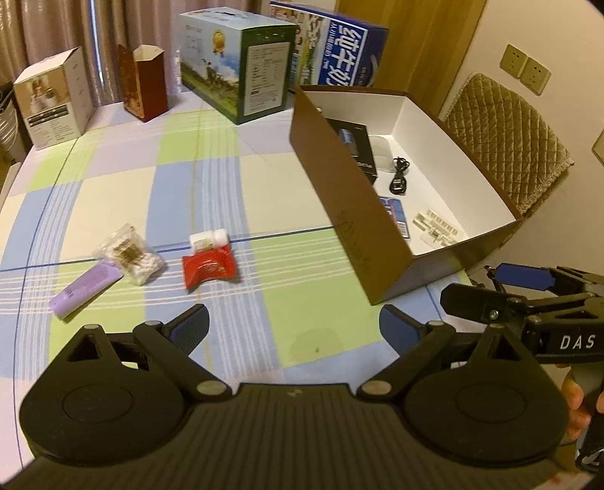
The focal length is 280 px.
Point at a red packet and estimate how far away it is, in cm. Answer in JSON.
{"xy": [210, 270], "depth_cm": 31.6}
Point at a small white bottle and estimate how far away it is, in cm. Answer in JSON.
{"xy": [208, 238], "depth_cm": 34.0}
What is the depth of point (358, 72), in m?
0.49
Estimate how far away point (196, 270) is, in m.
0.31
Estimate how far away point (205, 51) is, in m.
0.46
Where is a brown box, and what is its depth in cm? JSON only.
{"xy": [347, 222], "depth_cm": 35.8}
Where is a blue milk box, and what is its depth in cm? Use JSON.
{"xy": [340, 53], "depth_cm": 47.9}
